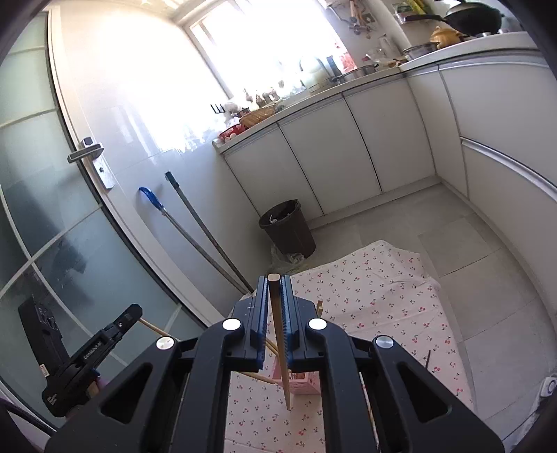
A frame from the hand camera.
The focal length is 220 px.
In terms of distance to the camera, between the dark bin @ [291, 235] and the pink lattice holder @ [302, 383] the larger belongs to the dark bin.
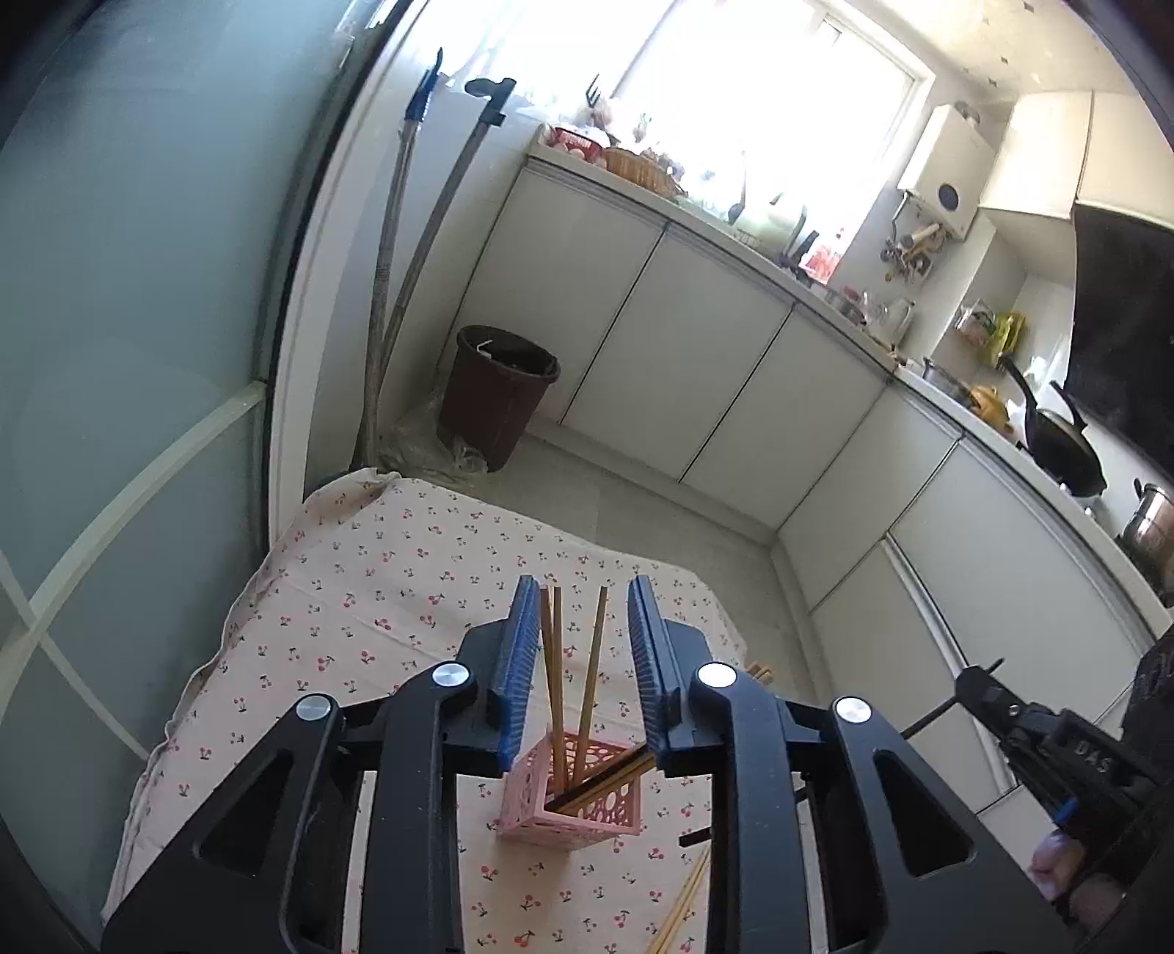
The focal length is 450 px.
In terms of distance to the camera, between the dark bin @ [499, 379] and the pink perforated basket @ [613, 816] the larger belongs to the dark bin.
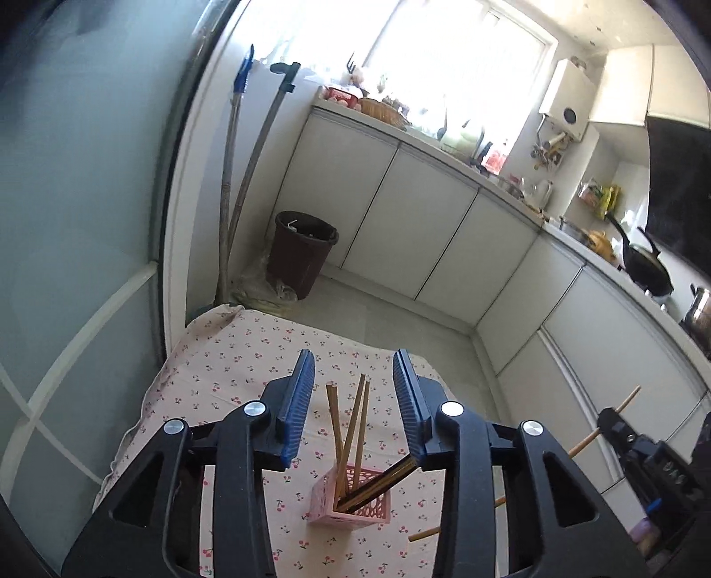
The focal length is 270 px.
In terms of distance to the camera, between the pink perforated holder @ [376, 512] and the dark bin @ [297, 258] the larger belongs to the dark bin.
